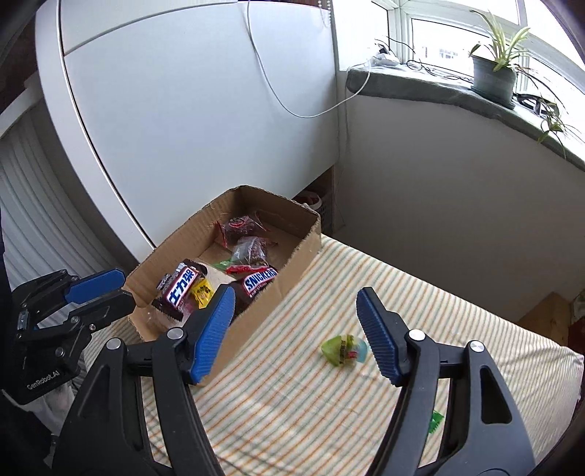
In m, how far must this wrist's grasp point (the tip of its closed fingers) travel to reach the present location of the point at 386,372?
0.072

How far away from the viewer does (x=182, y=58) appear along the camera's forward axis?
242mm

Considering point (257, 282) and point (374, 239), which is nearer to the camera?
point (257, 282)

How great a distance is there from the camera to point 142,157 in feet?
0.905

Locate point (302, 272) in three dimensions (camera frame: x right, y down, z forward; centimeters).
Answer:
(1.2, 5.5, 29.7)

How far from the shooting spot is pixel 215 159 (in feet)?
1.280

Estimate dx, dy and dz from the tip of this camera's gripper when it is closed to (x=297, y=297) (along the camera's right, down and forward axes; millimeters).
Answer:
(4, 46, 148)

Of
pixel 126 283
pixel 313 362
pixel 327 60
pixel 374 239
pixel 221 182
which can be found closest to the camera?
pixel 313 362

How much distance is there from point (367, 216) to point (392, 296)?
0.590 metres

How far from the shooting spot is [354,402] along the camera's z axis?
17.8 cm

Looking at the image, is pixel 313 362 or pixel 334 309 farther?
pixel 334 309

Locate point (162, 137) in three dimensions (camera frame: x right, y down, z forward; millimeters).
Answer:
(-206, -148, 289)

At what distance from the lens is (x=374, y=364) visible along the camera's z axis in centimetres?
20.4

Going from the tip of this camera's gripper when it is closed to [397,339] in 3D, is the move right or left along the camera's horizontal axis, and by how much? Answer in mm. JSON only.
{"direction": "right", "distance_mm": 37}

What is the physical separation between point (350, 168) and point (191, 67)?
59.6 centimetres

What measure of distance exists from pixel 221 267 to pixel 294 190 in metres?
0.388

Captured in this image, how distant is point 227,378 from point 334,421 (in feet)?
0.418

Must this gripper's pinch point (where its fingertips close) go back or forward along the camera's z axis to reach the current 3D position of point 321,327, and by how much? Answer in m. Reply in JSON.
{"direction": "forward", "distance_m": 0.116}

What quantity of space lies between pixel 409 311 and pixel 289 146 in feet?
1.486

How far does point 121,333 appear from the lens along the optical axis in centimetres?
24.8

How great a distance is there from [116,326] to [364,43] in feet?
3.336

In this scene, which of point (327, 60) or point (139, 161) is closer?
point (139, 161)

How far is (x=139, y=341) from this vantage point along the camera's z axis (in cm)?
24.1

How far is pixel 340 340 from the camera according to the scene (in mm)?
212

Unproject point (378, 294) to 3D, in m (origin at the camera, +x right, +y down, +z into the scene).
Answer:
(0.107, 0.079, 0.263)

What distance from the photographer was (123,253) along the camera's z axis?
409mm

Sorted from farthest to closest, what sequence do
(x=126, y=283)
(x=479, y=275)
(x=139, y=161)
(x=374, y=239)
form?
(x=374, y=239) > (x=479, y=275) > (x=139, y=161) > (x=126, y=283)
